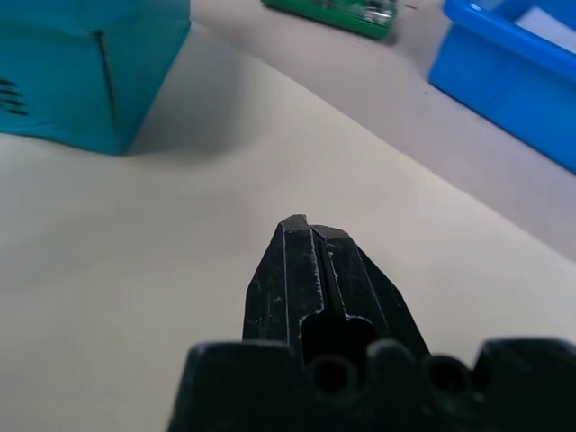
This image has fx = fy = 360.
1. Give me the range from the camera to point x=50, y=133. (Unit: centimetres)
14.2 centimetres
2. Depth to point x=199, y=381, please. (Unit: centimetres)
5.2 centimetres
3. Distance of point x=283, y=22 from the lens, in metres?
0.250 metres
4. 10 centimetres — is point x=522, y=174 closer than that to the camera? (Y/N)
N
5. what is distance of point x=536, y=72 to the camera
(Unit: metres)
0.198 metres
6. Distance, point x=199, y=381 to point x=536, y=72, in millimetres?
238 millimetres
